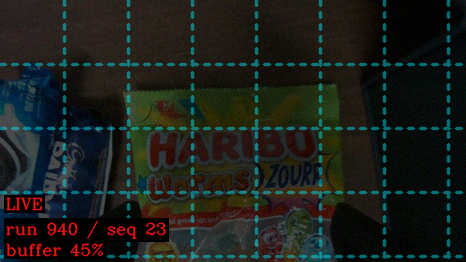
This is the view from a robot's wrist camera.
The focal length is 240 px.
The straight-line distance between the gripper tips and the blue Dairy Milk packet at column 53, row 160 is 117 millimetres.
